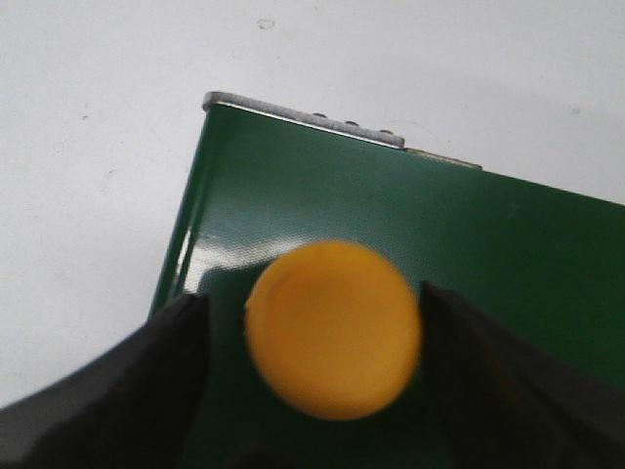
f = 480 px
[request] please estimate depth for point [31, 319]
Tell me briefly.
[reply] The camera sees point [31, 319] at a depth of 24 centimeters.
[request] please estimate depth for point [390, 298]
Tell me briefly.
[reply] The camera sees point [390, 298] at a depth of 11 centimeters.
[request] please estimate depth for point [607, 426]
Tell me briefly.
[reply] The camera sees point [607, 426] at a depth of 6 centimeters.
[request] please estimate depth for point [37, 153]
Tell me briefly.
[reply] The camera sees point [37, 153] at a depth of 25 centimeters.
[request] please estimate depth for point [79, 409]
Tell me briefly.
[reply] The camera sees point [79, 409] at a depth of 7 centimeters.
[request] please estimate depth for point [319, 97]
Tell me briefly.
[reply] The camera sees point [319, 97] at a depth of 27 centimeters.
